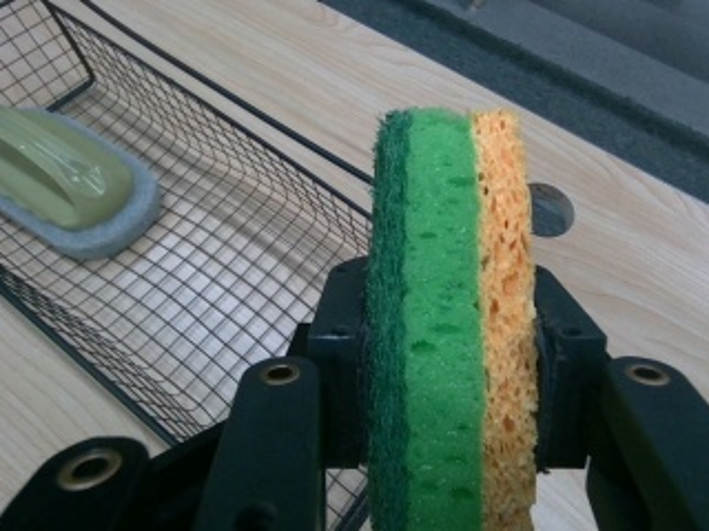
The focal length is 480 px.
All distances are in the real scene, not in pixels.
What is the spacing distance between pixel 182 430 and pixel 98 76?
298mm

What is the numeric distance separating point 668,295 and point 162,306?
34.0 cm

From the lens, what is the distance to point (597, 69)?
4.017 feet

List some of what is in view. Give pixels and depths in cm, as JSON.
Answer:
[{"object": "sponge", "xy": [453, 299], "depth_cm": 7.4}]

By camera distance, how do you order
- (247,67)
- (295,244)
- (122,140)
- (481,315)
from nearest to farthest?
(481,315)
(295,244)
(122,140)
(247,67)

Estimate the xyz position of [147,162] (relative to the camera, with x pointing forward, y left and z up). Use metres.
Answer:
(0.368, 0.152, 0.076)

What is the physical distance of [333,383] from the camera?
7.9 centimetres

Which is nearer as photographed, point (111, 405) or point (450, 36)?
point (111, 405)

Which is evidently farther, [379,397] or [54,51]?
[54,51]

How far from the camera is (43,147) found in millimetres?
308

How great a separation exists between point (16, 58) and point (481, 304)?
1.606ft

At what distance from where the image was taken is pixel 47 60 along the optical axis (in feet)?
1.375

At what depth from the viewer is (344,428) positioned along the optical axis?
80 millimetres

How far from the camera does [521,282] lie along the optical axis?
75 mm

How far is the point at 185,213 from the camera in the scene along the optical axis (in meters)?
0.349

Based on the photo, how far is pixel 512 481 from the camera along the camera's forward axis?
0.071 metres

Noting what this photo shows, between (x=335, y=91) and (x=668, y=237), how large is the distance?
28.4 cm

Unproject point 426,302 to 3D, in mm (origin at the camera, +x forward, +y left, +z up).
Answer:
(74, -11, -6)
